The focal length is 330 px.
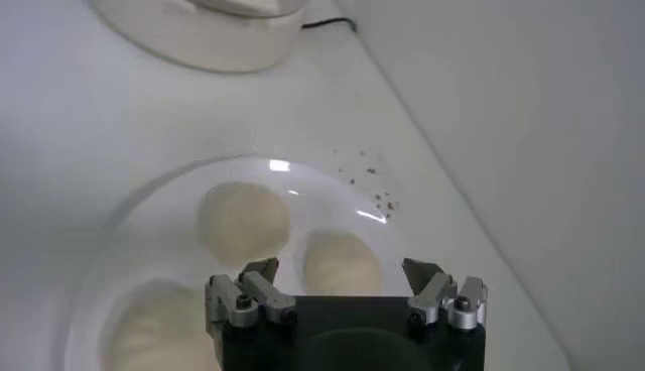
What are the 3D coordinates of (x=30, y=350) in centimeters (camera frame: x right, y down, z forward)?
(-20.4, 11.3, 22.7)

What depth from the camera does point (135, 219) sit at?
27.4cm

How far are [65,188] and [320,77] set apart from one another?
337mm

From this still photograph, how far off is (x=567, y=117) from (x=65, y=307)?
0.529 meters

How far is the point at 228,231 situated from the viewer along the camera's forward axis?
1.035 feet

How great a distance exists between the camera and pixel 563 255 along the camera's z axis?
408 mm

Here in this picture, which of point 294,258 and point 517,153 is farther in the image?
point 517,153

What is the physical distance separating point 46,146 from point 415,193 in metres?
0.406

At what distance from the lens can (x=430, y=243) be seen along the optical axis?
1.379 ft

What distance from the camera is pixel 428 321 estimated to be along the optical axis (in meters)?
0.148

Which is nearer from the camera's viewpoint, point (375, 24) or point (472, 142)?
point (472, 142)

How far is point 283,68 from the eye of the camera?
460 millimetres

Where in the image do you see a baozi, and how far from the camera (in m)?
[341,257], 0.354 m

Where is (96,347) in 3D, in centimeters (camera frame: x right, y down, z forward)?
(-16.2, 11.3, 23.0)

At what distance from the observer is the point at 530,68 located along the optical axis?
415 mm

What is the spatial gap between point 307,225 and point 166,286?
0.478ft

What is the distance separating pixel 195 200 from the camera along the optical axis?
0.308m

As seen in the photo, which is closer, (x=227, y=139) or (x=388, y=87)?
(x=227, y=139)
